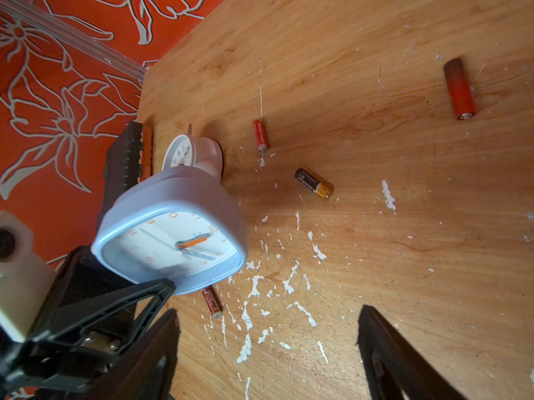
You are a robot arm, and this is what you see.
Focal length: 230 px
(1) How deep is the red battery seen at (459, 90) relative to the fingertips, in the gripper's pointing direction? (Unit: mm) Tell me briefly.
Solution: It's 141mm.
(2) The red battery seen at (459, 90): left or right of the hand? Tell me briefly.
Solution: Right for the red battery seen at (459, 90).
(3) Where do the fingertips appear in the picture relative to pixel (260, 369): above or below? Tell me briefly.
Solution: In the picture, the fingertips are above pixel (260, 369).
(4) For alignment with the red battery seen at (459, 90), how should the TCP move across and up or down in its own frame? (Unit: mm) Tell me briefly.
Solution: You'd move 152mm right and 70mm up.
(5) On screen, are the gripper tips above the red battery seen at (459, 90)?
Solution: No.
